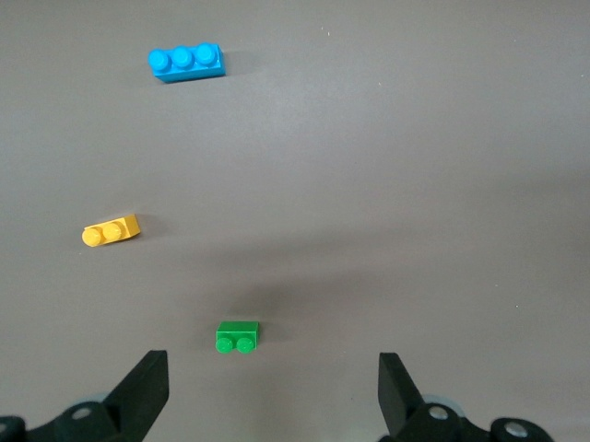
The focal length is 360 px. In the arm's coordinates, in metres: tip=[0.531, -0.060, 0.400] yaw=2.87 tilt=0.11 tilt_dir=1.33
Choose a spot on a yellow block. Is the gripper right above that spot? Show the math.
Yellow block: pixel (120, 229)
Where the gripper would land: (290, 212)
Error right in the image ≈ -0.247 m
Error up in the image ≈ -0.012 m
Image right, in the arm's axes = (cos(yaw), sin(yaw)) = (cos(2.87), sin(2.87)) = (-0.963, 0.268)
Image up, in the arm's axes = (-sin(yaw), cos(yaw)) = (-0.268, -0.963)
Move = error right × image right + error up × image up = -0.247 × (-0.963, 0.268) + (-0.012) × (-0.268, -0.963) = (0.241, -0.055) m
Goal = tip + move = (0.531, -0.060) + (0.241, -0.055) = (0.772, -0.115) m
Length of the move = √(0.241² + (-0.055)²) = 0.247 m
Lined up (within 0.02 m)? 0.247 ≥ 0.02, so no
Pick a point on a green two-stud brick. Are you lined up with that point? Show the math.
Green two-stud brick: pixel (234, 335)
Where the gripper would land: (290, 212)
Error right in the image ≈ -0.090 m
Error up in the image ≈ -0.185 m
Image right, in the arm's axes = (cos(yaw), sin(yaw)) = (cos(2.87), sin(2.87)) = (-0.963, 0.268)
Image up, in the arm's axes = (-sin(yaw), cos(yaw)) = (-0.268, -0.963)
Move = error right × image right + error up × image up = -0.090 × (-0.963, 0.268) + (-0.185) × (-0.268, -0.963) = (0.136, 0.154) m
Goal = tip + move = (0.531, -0.060) + (0.136, 0.154) = (0.667, 0.094) m
Length of the move = √(0.136² + 0.154²) = 0.205 m
Lined up (within 0.02 m)? 0.205 ≥ 0.02, so no
